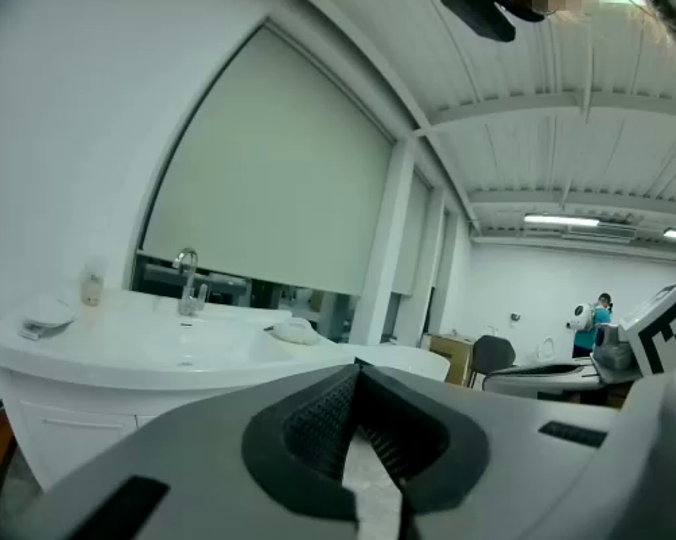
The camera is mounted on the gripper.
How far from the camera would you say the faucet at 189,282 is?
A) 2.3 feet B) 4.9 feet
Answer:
A) 2.3 feet
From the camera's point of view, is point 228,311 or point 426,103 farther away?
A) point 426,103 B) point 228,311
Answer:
A) point 426,103
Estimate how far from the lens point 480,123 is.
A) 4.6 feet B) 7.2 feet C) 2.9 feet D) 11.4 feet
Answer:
A) 4.6 feet
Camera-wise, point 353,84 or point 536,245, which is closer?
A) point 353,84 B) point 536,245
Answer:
A) point 353,84
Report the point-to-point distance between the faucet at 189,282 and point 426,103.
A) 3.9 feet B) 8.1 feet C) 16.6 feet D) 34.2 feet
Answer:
B) 8.1 feet
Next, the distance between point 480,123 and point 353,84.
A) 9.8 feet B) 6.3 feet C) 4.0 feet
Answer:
C) 4.0 feet
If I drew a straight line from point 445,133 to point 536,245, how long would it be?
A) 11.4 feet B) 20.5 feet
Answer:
A) 11.4 feet
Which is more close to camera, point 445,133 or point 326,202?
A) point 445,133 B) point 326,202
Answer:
B) point 326,202
